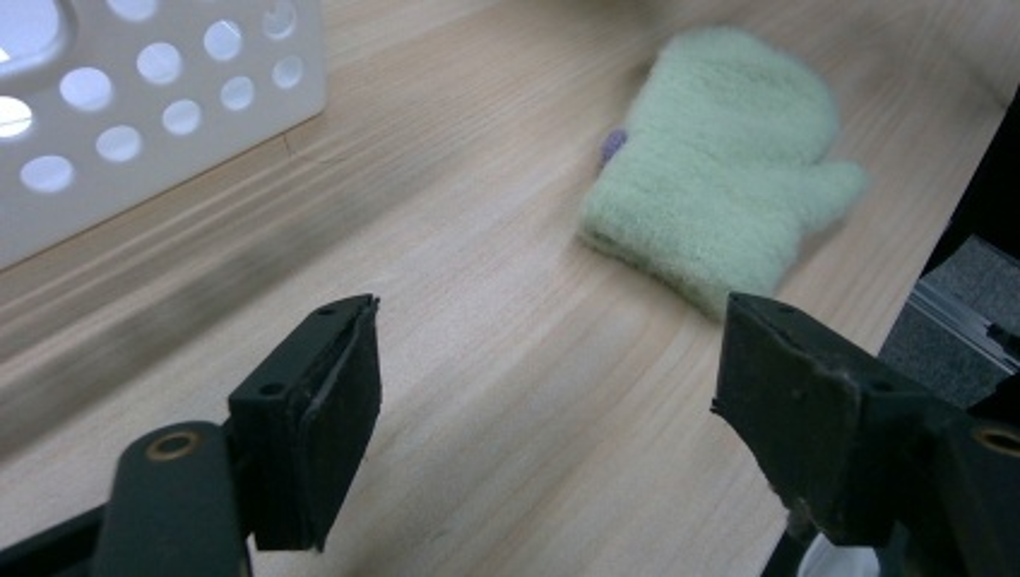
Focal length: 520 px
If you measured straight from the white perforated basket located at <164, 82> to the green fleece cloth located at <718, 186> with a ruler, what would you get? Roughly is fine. 14 cm
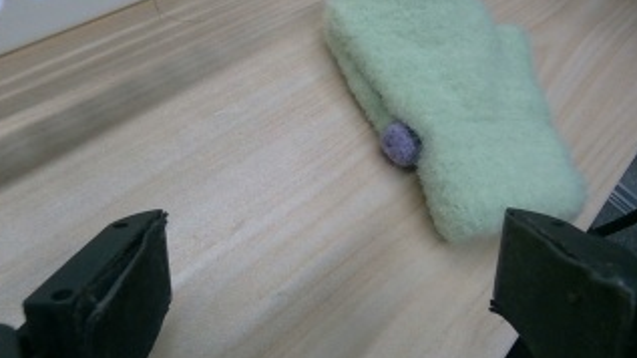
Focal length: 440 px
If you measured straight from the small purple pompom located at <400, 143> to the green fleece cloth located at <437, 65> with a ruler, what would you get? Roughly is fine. 3 cm
